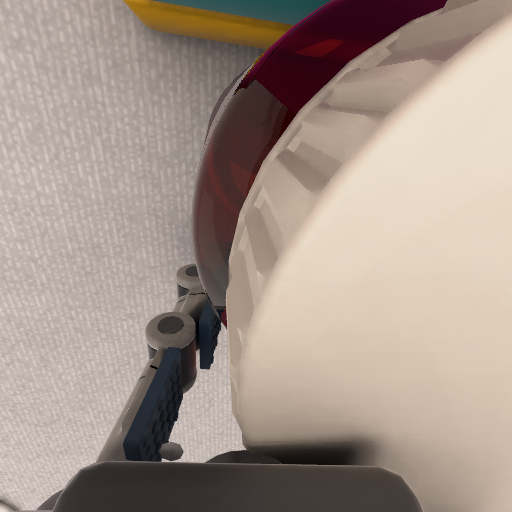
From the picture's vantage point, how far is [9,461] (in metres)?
0.235

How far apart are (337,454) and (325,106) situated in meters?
0.036

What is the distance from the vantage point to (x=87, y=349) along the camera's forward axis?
7.71 inches

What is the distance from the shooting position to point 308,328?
0.078 feet

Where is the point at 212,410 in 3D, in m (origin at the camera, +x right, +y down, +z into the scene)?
(-0.034, 0.121, 0.238)

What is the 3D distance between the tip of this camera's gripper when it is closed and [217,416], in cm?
15.7

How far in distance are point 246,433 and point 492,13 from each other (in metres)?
0.037

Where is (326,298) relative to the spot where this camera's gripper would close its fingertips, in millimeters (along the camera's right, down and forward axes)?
(12, -8, -117)

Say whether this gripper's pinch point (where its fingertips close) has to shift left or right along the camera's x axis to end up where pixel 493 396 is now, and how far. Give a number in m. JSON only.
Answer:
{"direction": "right", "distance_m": 0.031}

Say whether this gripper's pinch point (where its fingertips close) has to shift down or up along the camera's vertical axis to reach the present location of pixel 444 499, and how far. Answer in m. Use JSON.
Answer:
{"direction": "down", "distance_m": 0.022}

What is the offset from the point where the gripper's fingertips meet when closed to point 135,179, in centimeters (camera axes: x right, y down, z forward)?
(-5.4, -5.0, 1.3)

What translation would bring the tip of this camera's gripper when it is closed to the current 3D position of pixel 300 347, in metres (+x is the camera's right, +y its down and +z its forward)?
(0.010, -0.004, -0.115)

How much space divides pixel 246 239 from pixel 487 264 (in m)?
0.022

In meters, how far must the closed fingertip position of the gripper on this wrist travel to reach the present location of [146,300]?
0.077

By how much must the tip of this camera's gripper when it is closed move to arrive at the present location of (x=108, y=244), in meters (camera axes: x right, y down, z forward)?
(-0.074, -0.018, 0.026)

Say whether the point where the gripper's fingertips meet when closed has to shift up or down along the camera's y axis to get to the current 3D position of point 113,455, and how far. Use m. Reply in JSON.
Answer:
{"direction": "down", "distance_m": 0.032}

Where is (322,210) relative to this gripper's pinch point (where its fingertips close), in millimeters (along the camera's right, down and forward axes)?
(11, -14, -120)

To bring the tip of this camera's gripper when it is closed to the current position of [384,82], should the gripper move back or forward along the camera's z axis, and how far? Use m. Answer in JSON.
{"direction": "back", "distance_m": 0.119}

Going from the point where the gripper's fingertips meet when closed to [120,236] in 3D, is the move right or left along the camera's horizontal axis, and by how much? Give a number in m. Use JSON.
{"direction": "left", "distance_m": 0.067}

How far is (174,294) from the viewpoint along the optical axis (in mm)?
186
